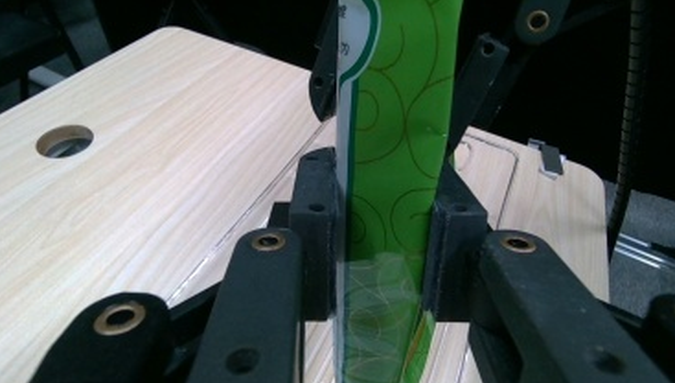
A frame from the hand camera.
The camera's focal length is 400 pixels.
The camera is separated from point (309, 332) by 29 centimeters.
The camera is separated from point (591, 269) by 36 centimeters.
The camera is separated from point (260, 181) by 39 centimeters.
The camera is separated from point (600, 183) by 43 centimeters.
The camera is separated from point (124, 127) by 41 centimeters.
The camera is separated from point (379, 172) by 8 centimeters.
